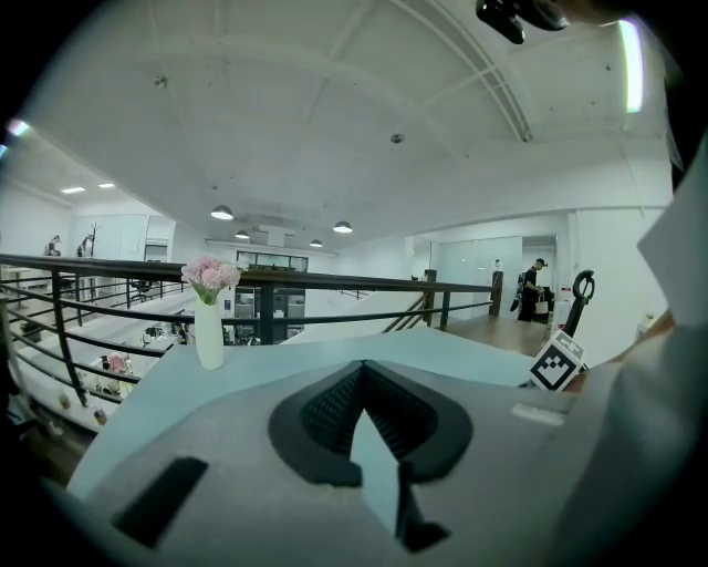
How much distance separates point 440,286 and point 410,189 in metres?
3.612

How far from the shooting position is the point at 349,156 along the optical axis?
3.282 m

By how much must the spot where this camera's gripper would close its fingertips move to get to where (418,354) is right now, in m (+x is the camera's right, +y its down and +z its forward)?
(0.229, 0.237, 0.509)

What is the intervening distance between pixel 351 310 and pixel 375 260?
3403 mm

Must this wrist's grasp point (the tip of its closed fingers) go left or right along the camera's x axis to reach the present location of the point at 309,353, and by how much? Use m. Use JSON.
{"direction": "left", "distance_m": 0.188}

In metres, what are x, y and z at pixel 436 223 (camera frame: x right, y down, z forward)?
(1.710, -1.309, 3.421)

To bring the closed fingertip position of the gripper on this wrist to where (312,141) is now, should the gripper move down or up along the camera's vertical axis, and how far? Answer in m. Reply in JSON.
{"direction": "up", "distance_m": 2.944}

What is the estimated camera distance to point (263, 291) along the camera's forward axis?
714 mm

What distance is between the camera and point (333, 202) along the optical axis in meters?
5.372

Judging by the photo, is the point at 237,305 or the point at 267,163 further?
the point at 237,305

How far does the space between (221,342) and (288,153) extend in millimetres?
4243

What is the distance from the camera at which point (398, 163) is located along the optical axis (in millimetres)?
3385

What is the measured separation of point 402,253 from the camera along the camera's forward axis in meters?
4.958

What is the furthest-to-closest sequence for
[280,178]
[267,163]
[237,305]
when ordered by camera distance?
[237,305] → [280,178] → [267,163]

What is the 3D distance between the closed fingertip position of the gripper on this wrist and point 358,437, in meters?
0.266

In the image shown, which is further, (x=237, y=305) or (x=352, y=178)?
(x=237, y=305)

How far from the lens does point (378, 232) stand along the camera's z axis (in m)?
5.014

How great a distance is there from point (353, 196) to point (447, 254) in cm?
364.5

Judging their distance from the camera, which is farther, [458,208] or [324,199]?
[324,199]

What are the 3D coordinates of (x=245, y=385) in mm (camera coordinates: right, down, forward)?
(-279, 254, 325)

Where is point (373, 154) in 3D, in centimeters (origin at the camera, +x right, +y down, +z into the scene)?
(31.2, -281.9, 317.8)

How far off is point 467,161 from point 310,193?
437.3cm

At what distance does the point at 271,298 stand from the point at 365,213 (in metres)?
5.364

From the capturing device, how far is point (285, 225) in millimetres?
6458

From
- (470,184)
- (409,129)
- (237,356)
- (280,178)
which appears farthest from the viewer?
(280,178)

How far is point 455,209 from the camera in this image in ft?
10.079

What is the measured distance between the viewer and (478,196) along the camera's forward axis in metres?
2.657
